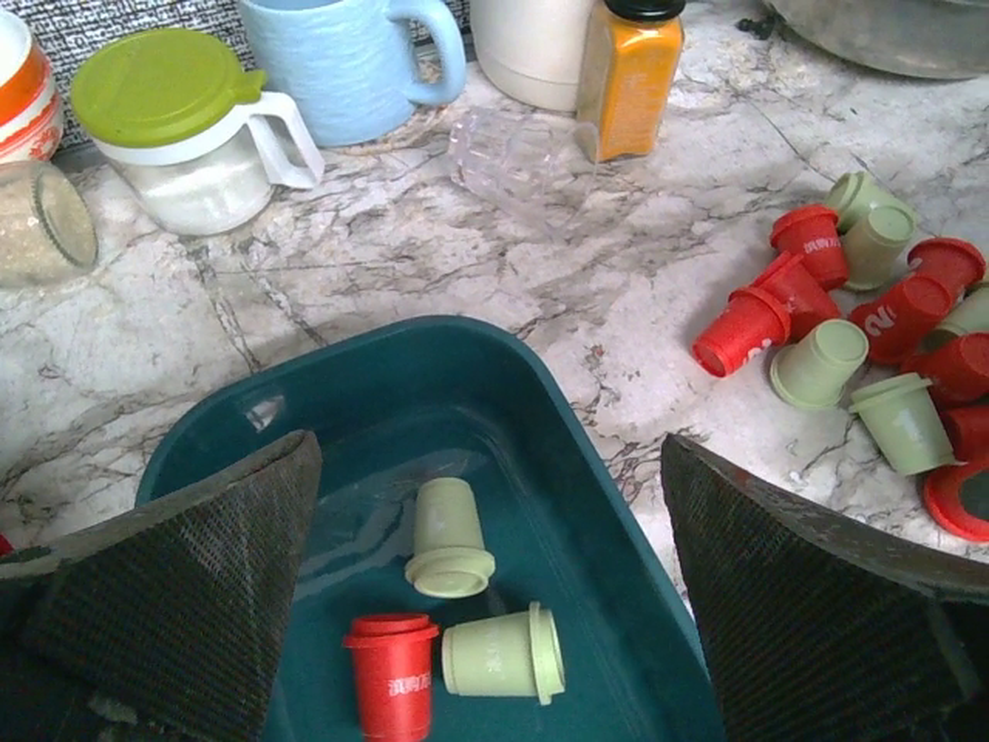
In the wrist camera's frame, what's the left/right, up/down and forward/back translation from the dark teal storage basket at (387, 364) to the orange spice bottle at (631, 78)?

right by 12.3 centimetres / up by 16.0 centimetres / forward by 7.2 centimetres

Keeping the dark teal storage basket at (387, 364) where it is, which way must the green-lidded jar at (170, 108) be moved to reach it, right or left?

right

To reach the blue mug at (348, 62), does the orange spice bottle at (631, 78) need to go left or right, judging by the image?

left

